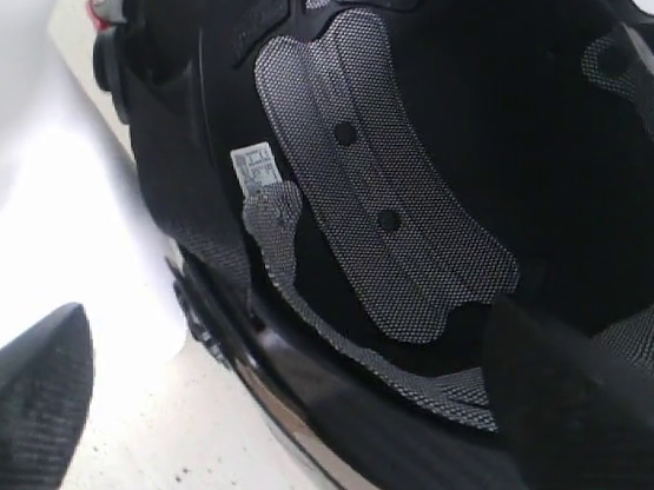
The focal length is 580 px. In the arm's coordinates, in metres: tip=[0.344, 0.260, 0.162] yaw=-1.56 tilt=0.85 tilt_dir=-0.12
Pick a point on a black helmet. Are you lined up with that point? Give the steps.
Black helmet: pixel (385, 101)
Spot straight below the gripper: (262, 368)
Offset right in the image: about 0.072 m
Offset up in the image: about 0.152 m
Image right, in the arm's axes = (cos(yaw), sin(yaw)) = (cos(-1.56), sin(-1.56)) = (0.011, -1.000)
Image up, in the arm's axes = (-sin(yaw), cos(yaw)) = (1.000, 0.011)
Move = offset right * image right + offset up * image up = 0.072 * (0.011, -1.000) + 0.152 * (1.000, 0.011) = (0.153, -0.070) m
Target = tip + move = (0.344, 0.260) + (0.153, -0.070) = (0.497, 0.190) m
Length of the move = sqrt(0.153^2 + (-0.070)^2) = 0.168 m
Lined up (within 0.02 m)? 0.168 >= 0.02, so no
